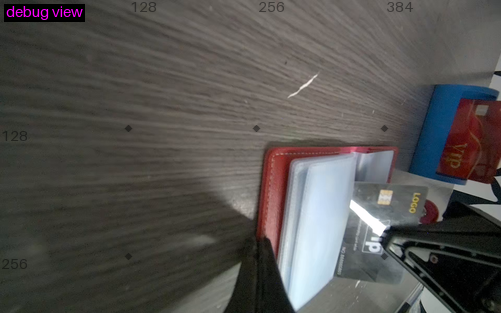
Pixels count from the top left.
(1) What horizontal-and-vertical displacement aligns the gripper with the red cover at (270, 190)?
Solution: Slide 1 cm to the right and 3 cm up.
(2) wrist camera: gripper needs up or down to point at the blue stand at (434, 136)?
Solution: That's a move up.
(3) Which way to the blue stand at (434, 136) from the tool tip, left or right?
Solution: Right for the blue stand at (434, 136).
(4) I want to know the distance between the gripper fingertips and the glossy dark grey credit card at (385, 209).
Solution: 10 cm in a straight line.
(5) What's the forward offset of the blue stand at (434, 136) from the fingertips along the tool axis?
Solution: Around 13 cm forward.
